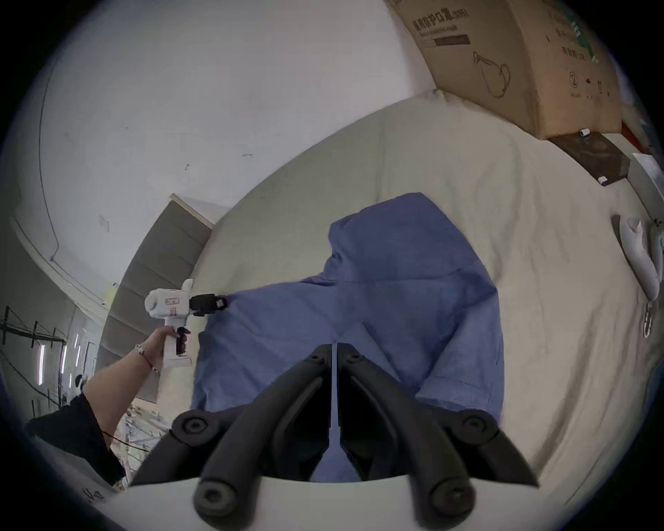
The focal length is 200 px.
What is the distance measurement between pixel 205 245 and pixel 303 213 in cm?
95.4

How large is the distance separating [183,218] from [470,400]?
144.0 cm

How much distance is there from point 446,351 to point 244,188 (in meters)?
1.151

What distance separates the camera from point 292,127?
2.389ft

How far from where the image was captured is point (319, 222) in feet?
1.319

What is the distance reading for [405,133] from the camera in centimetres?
41.8

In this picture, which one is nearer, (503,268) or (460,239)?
(503,268)

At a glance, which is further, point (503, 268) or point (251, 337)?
point (251, 337)

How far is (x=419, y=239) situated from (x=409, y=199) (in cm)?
8.3

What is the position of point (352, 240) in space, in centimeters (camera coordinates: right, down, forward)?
(3.1, -3.7, 29.0)

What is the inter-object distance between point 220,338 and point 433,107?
877mm

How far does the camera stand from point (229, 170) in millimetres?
888

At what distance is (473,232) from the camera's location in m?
0.205

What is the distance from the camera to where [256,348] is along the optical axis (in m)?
0.311

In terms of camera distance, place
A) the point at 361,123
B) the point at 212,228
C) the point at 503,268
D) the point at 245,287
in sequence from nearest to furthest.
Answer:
the point at 503,268, the point at 245,287, the point at 361,123, the point at 212,228

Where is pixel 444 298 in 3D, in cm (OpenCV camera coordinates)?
(12.2, 3.5, 18.8)

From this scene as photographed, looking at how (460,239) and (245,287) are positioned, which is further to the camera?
(245,287)

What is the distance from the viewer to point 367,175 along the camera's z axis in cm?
39.8

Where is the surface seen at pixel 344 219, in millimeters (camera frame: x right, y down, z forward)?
(21, -79, 328)

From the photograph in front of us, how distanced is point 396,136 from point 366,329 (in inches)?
19.06

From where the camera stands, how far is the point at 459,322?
0.167 m

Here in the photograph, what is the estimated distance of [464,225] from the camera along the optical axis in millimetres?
216

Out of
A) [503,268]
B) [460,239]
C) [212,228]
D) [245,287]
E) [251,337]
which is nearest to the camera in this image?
[503,268]
